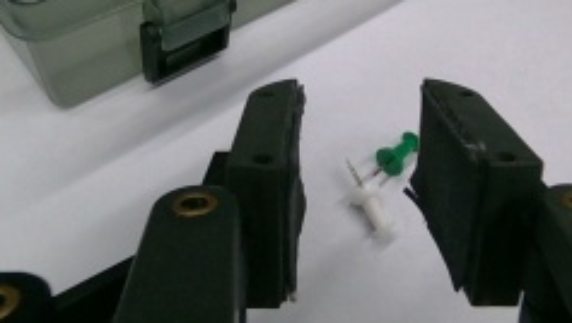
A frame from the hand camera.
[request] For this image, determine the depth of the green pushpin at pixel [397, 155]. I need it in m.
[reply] Close to 0.149 m.
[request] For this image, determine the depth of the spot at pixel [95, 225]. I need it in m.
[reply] Close to 0.134 m.
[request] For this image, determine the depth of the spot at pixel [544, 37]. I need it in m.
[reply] Close to 0.193 m.
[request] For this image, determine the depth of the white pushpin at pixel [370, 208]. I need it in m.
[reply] Close to 0.144 m.
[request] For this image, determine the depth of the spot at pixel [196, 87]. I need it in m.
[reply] Close to 0.159 m.
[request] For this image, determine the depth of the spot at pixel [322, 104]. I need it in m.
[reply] Close to 0.162 m.
